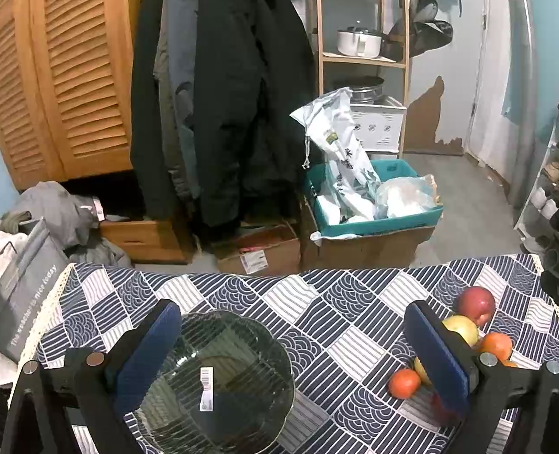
Can you see the small white sticker?
=> yes
Range to the surface at (496, 177)? Roughly is fine.
=> 1.42m
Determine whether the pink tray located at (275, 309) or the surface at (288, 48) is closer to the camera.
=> This image doesn't seem to have a pink tray in it.
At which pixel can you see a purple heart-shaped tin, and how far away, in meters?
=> No purple heart-shaped tin in view, so I can't say.
